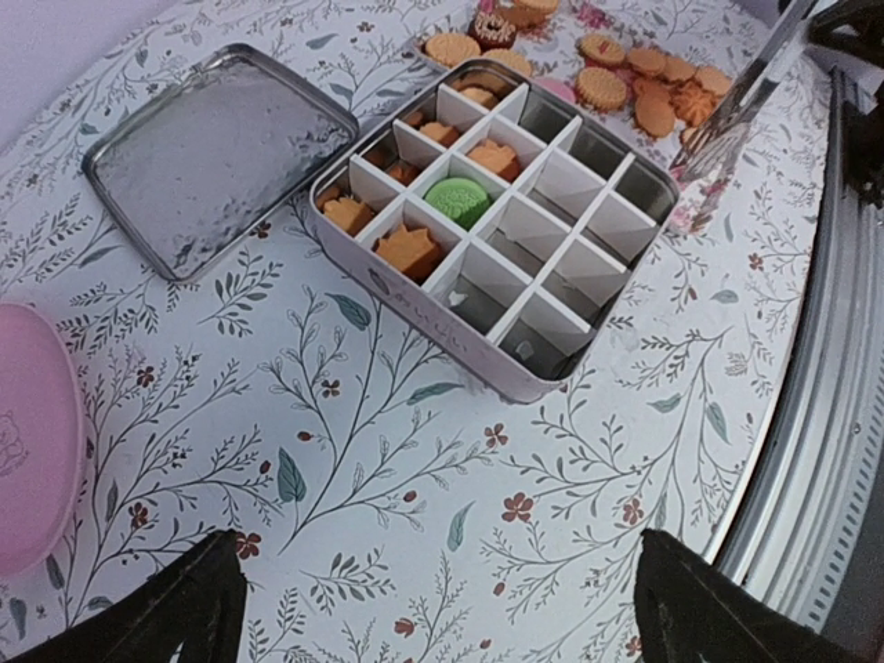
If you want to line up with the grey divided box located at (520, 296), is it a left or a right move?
right
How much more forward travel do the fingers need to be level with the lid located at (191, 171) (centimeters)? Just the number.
27.2
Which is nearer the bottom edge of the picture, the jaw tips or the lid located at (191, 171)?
The jaw tips
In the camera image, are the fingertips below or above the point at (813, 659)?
Above
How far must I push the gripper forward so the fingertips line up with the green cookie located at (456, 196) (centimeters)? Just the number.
22.7
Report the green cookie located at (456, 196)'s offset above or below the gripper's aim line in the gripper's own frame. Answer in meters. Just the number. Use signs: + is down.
-0.037
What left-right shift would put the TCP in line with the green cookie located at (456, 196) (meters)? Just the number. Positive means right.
+0.010
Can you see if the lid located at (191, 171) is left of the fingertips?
Yes
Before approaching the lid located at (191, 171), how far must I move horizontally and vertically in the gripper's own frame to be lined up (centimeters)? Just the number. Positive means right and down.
-19.0, -5.8
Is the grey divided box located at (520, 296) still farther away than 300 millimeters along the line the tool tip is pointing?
No
